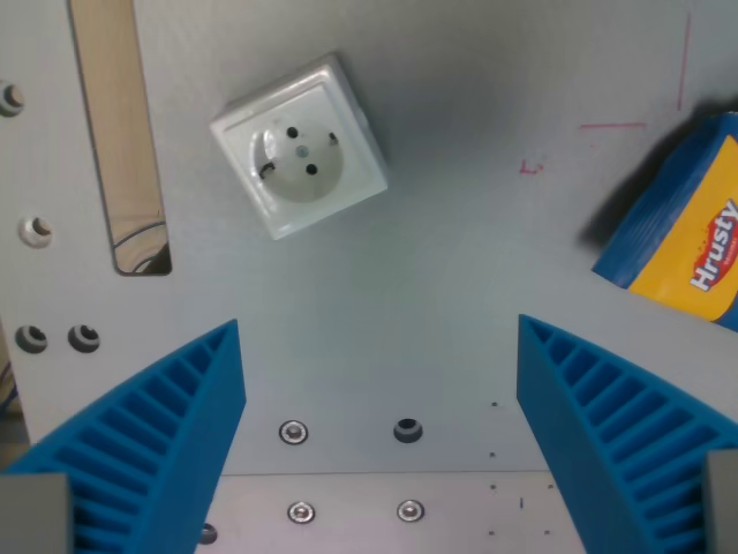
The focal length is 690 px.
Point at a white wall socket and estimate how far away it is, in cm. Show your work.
Pixel: (298, 144)
Edge pixels: (270, 87), (333, 213)
Size in pixels = √((333 − 270)² + (213 − 87)²) = 141 px
Actual size ≈ 6.2 cm
Depth = focal length × actual size ÷ size in pixels = 690 × 6.2 ÷ 141 = 30.3 cm
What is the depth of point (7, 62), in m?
0.34
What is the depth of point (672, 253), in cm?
34.5
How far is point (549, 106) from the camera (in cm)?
35.3
